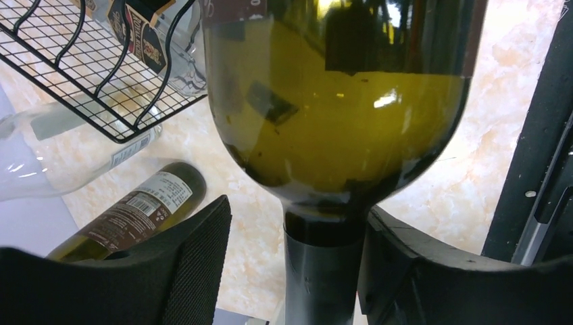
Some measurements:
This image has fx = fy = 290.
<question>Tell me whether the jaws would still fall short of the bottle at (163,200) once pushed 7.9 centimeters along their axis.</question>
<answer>yes</answer>
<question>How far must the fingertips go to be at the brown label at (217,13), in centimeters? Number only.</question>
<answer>9.7</answer>
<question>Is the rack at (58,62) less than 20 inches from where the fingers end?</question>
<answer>yes</answer>
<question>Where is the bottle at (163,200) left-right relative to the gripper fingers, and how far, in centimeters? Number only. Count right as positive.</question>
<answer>-15.3</answer>
